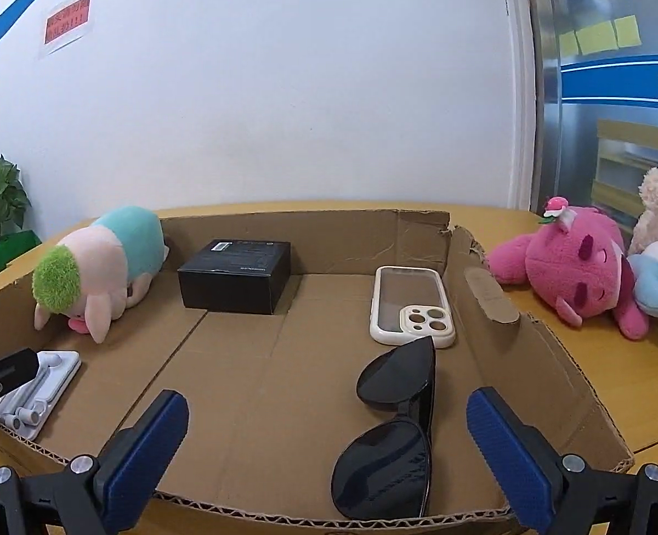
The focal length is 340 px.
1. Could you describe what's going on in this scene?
An open, shallow cardboard box sits on a wooden table, holding several items such as a plush toy, a phone case, sunglasses and a small dark box. More plush toys rest on the table to the right, and a plain white wall is behind. Two blue-padded gripper fingers reach in from the bottom of the view.
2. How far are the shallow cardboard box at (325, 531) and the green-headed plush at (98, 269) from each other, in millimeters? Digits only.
305
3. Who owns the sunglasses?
Can't tell from the photo.
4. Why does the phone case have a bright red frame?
The phone case's frame is actually white or cream, not red.
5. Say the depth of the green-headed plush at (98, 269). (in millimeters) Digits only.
271
